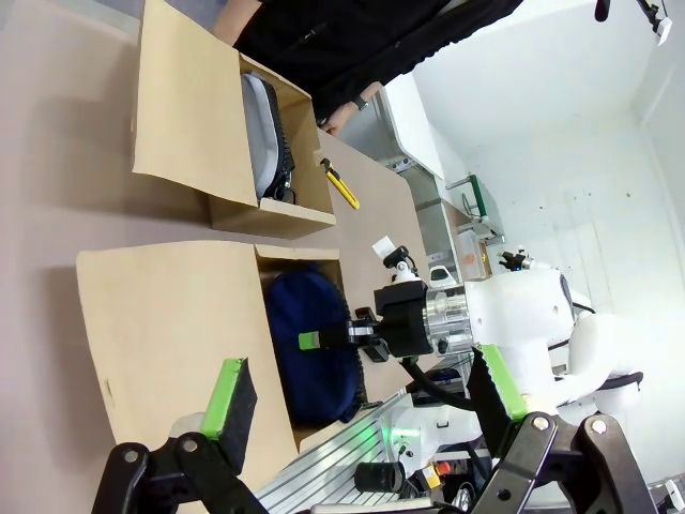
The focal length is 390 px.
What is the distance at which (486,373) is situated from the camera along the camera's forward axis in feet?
0.40

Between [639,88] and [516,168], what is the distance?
1.48m

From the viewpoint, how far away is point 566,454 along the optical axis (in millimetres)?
84

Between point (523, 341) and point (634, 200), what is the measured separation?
130.53 inches

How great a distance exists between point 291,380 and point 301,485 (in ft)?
1.12

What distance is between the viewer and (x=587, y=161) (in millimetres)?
2955

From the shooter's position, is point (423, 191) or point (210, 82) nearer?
point (210, 82)

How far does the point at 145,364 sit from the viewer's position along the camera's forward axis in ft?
0.91

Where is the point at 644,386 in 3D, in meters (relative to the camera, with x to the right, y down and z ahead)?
(2.562, 1.044, 2.451)

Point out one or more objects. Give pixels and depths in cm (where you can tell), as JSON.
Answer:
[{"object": "grey pencil case", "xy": [259, 120], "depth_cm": 49.3}, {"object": "utility knife", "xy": [340, 182]}]

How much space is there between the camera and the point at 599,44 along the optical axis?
204.8cm

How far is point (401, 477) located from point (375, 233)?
612 millimetres

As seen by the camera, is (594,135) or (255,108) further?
(594,135)

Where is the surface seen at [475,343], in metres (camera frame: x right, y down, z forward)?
(0.156, 0.094, 0.430)

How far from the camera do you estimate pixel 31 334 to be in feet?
0.86

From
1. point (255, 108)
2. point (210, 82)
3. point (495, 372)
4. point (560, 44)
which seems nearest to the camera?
point (495, 372)

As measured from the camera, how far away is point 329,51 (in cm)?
80.3

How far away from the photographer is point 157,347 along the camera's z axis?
29.1cm
